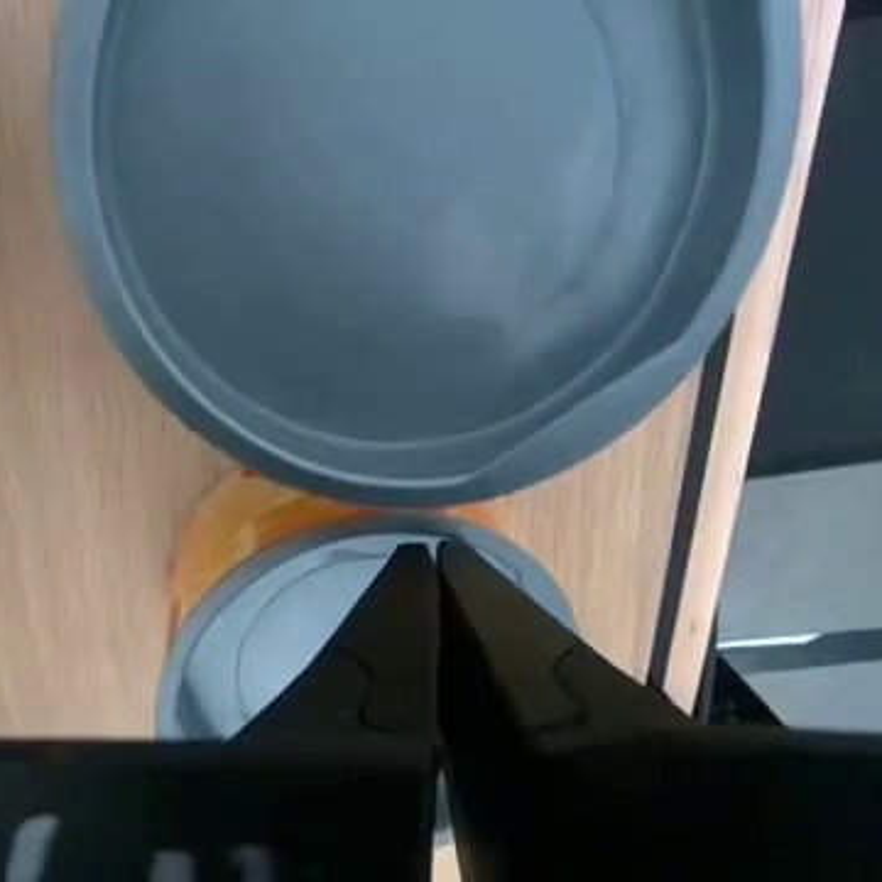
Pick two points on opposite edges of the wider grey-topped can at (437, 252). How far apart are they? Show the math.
Actual size ≈ 6.4 cm
Endpoints: (79, 252), (763, 252)
Size in pixels = 763 − 79 = 684 px
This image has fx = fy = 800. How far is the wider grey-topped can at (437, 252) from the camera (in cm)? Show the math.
Depth = focal length × actual size / size in pixels = 800 × 6.4 / 684 = 7.5 cm
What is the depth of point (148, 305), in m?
0.072
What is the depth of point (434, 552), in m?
0.104
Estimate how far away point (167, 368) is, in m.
0.074
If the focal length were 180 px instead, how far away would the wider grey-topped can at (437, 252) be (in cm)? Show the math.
Depth = focal length × actual size / size in pixels = 180 × 6.4 / 684 = 1.7 cm
